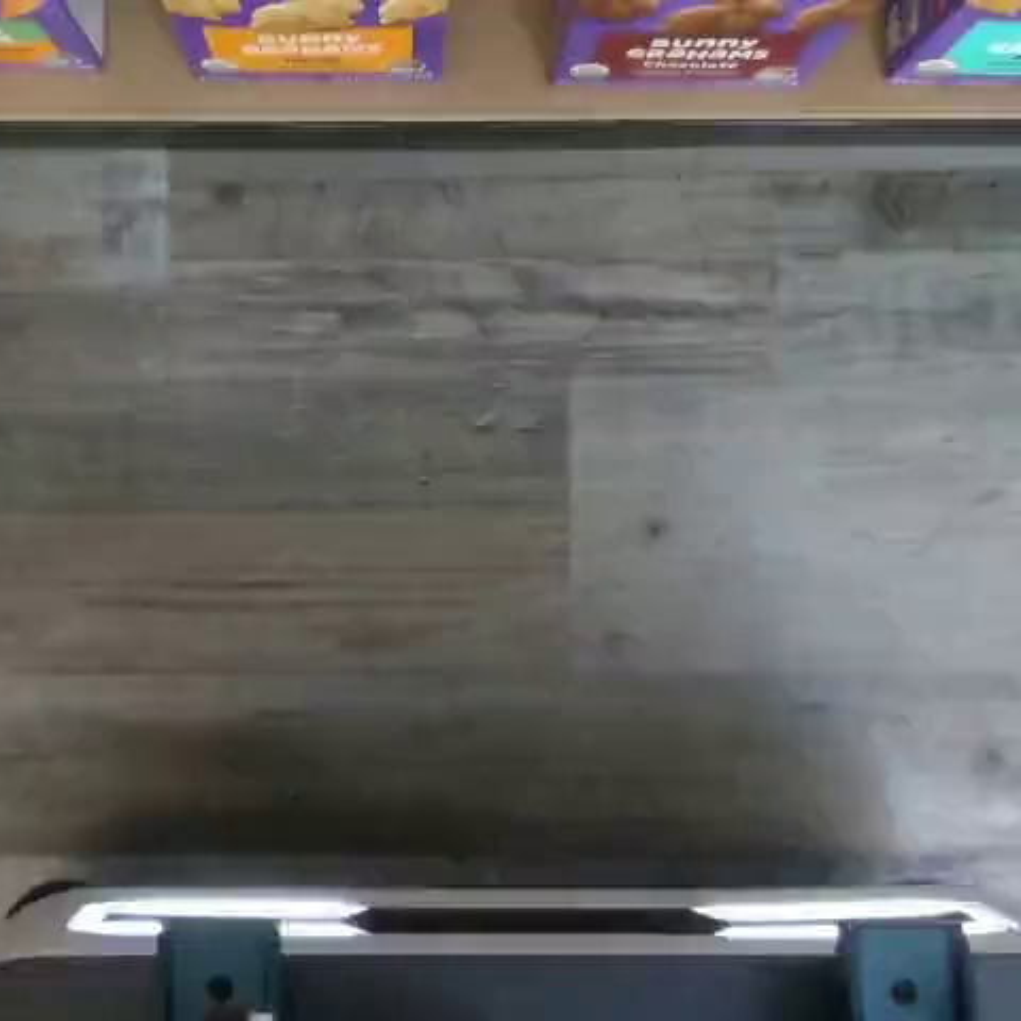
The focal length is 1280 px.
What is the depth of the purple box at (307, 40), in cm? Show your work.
Actual size ≈ 13.6 cm
Edge pixels: (179, 40), (445, 40)
Apparent size = 445 - 179 = 266 px
Depth = focal length × actual size / apparent size = 1280 × 13.6 / 266 = 65.4 cm
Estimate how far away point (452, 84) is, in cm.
72.3
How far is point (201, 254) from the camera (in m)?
0.797
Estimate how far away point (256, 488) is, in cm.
79.7
